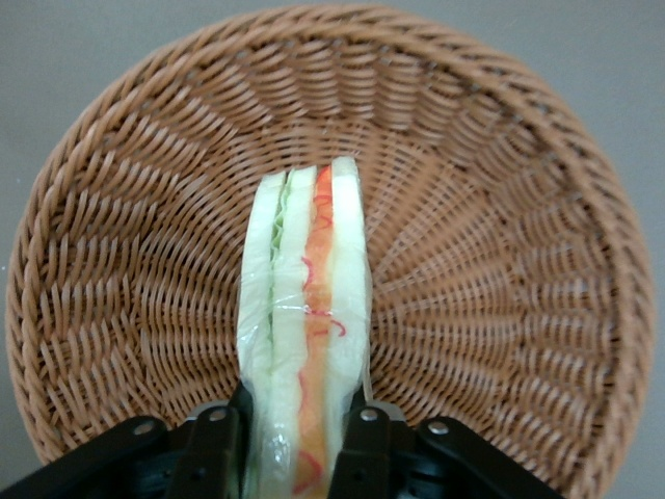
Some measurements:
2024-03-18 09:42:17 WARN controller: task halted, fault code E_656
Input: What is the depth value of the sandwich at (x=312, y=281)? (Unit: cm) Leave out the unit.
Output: 15.0
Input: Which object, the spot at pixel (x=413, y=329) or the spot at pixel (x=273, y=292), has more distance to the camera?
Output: spot at pixel (x=413, y=329)
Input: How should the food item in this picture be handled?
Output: It should be held gently, since it is soft and could easily be crushed.
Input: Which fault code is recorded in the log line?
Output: The recorded fault code is E_656.
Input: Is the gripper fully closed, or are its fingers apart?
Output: The gripper's fingers are apart, with the wrapped food between them.
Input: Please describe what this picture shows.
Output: The picture shows a sandwich in clear plastic wrapping between two black gripper fingers, above a round, brown woven basket on a grey surface.
